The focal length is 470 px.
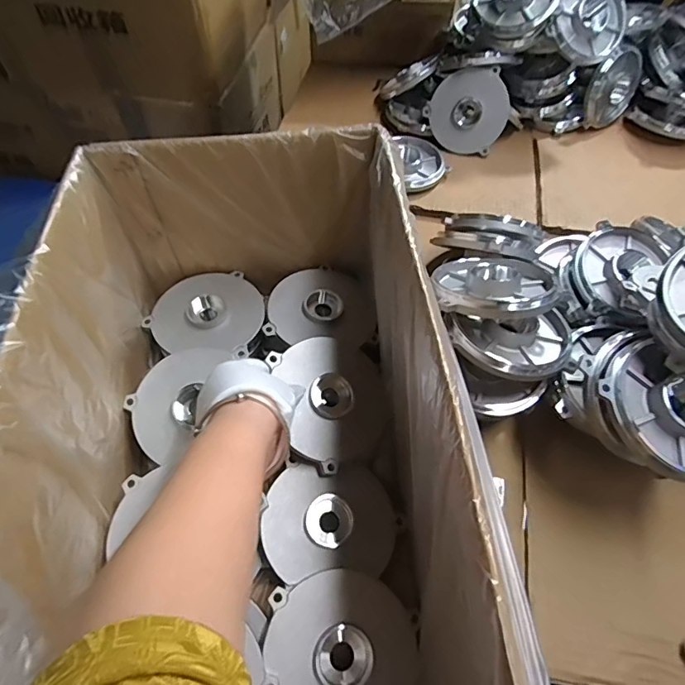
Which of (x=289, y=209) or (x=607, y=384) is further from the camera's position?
(x=289, y=209)

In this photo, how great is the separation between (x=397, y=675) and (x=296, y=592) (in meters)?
0.092

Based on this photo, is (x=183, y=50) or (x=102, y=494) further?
(x=183, y=50)

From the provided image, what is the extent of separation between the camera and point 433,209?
661 mm

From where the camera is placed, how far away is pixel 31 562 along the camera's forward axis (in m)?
0.276

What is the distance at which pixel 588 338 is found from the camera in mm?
453

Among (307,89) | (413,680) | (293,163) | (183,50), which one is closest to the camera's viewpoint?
(413,680)

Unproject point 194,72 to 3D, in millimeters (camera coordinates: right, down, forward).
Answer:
(-361, -657, 1152)

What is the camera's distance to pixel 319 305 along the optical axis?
0.498m

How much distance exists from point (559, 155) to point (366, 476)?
61.0cm

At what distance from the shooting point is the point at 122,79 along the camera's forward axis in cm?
118.7

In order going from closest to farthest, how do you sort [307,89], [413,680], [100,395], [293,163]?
1. [413,680]
2. [100,395]
3. [293,163]
4. [307,89]

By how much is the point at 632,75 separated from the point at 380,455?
2.447 ft

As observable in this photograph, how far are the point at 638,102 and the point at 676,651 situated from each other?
775 millimetres

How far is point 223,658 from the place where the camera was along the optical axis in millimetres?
170

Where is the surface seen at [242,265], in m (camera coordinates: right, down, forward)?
(-0.110, -0.085, 0.523)

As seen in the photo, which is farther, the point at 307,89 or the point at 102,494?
the point at 307,89

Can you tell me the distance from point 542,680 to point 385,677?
179mm

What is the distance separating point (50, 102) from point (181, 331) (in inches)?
47.81

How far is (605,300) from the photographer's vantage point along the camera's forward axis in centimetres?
49.5

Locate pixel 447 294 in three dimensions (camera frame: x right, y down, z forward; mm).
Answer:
(91, -42, 411)

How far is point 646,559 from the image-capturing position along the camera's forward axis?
42.1cm

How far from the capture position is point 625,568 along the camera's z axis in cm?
41.6
